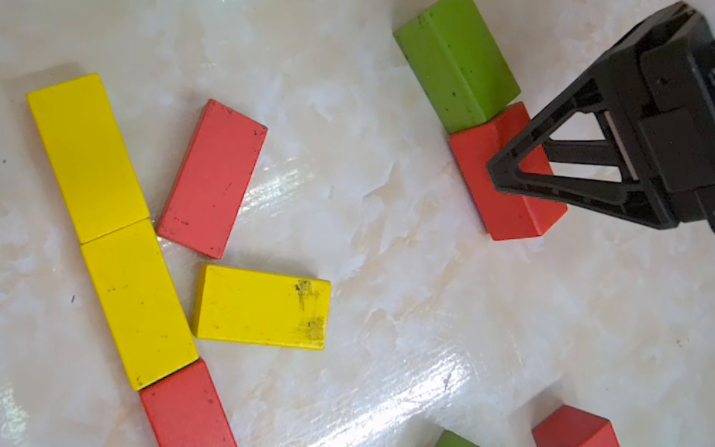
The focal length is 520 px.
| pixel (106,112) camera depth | 198 mm |
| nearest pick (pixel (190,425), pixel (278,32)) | Pixel (190,425) |
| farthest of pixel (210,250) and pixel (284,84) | Pixel (284,84) |
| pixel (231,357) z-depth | 235 mm |
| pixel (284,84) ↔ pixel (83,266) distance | 123 mm |
